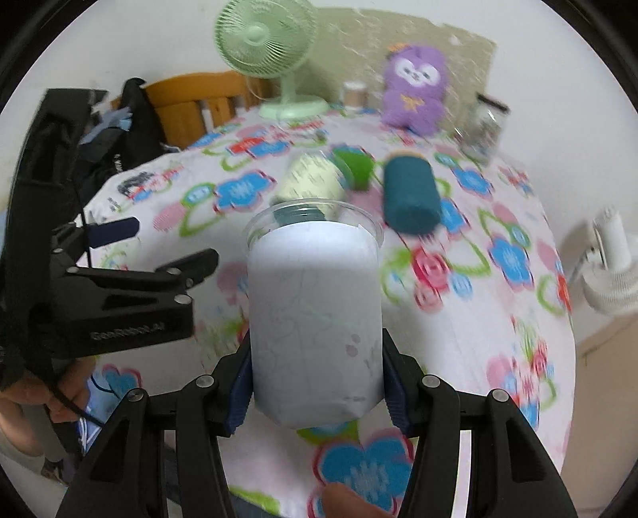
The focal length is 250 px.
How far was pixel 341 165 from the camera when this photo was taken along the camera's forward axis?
9.28 inches

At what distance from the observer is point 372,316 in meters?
0.094

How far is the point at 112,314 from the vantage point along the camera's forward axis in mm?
75

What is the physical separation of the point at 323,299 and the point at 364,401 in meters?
0.043

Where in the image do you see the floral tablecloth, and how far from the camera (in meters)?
(499, 339), 0.187 meters

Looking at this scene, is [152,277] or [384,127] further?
[384,127]

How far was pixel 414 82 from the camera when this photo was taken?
0.358m

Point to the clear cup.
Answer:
[315, 311]

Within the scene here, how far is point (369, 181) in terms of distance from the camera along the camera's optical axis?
0.282 metres

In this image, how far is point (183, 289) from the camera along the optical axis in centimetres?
11.7

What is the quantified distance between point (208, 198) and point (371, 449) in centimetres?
34.2

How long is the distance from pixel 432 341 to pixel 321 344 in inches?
5.92

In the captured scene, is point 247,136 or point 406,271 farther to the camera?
point 247,136

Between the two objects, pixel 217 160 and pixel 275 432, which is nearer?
pixel 275 432

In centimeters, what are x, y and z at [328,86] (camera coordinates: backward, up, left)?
(-51.1, 49.1, -2.9)

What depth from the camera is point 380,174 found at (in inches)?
13.04

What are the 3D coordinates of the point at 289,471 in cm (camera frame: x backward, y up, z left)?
(-13.4, -14.5, 2.0)

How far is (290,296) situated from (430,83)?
20.86 inches

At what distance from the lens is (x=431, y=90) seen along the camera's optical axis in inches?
14.08
